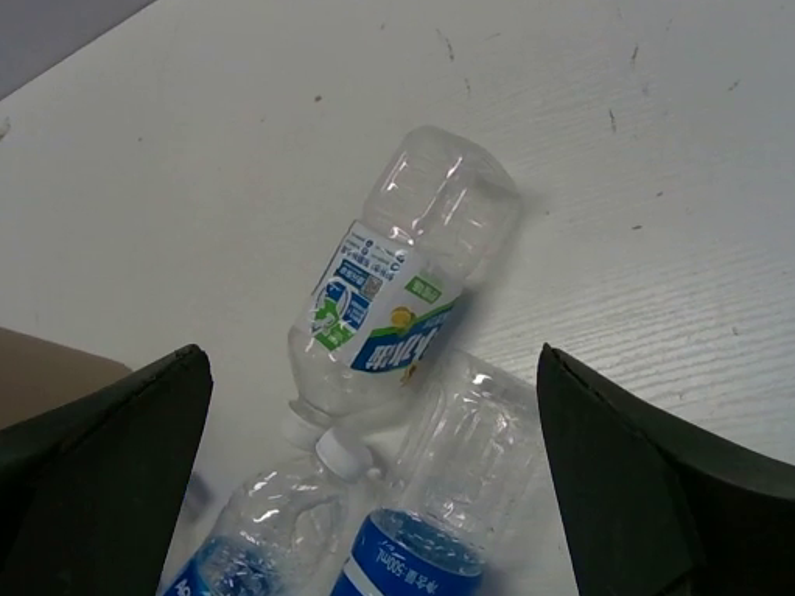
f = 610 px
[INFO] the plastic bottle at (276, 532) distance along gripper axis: 3cm
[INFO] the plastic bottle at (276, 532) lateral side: Left
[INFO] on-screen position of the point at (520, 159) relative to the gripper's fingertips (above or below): Above
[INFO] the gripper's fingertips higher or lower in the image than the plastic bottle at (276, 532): Higher
